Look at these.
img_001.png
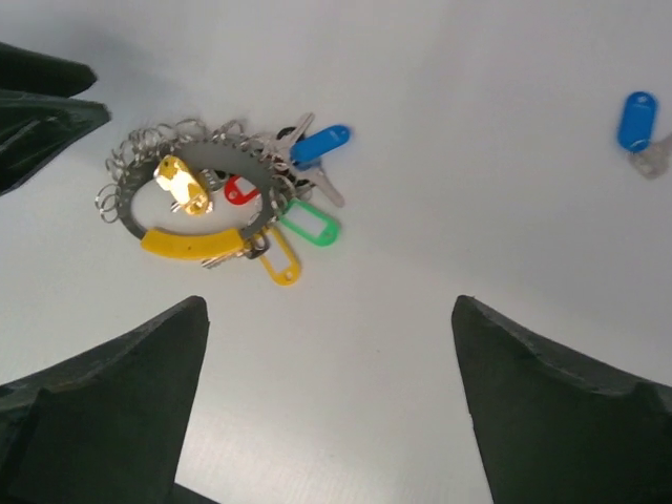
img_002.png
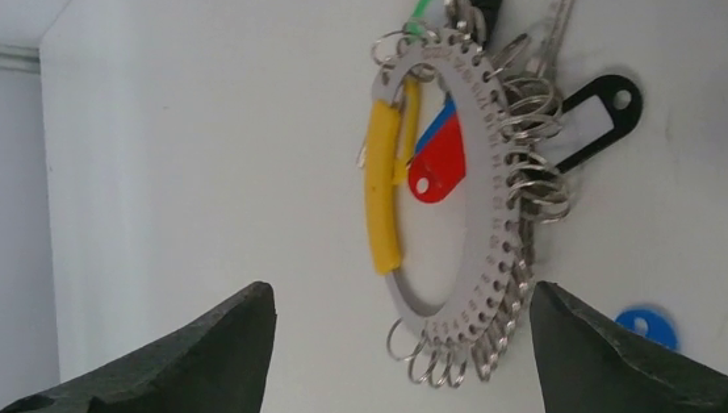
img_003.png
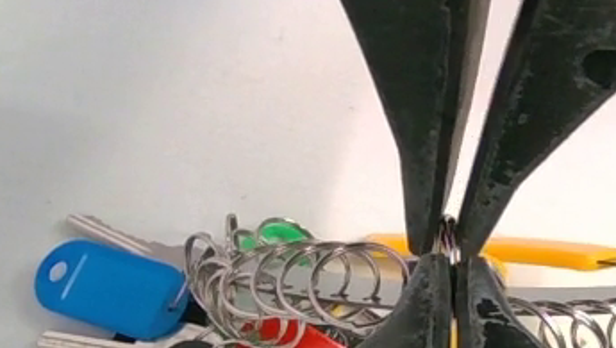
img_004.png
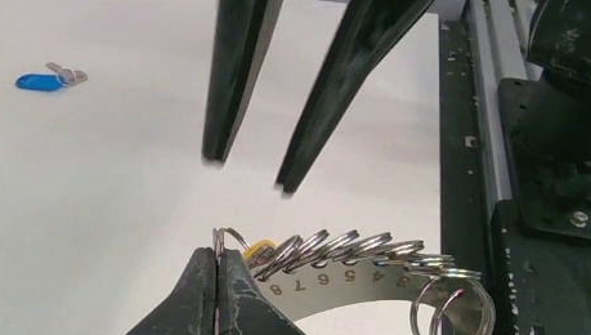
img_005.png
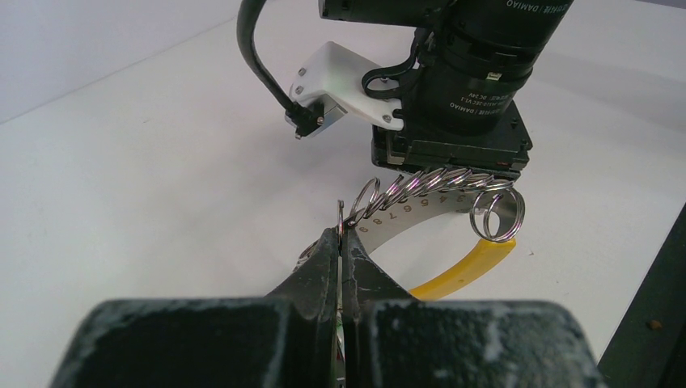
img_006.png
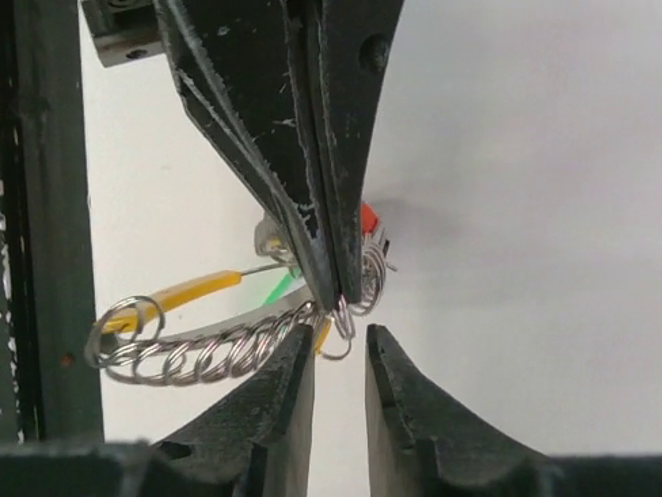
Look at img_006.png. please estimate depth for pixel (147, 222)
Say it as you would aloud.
thirty-two centimetres
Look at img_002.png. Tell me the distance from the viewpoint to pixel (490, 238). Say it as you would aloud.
twenty-two centimetres
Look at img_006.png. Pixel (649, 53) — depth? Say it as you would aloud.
thirty-seven centimetres
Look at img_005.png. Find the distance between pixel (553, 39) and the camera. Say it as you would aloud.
forty-nine centimetres
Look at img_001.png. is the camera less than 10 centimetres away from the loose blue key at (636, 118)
no
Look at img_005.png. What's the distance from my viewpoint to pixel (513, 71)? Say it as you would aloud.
eighteen centimetres
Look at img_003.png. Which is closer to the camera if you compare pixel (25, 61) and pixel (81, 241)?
pixel (81, 241)
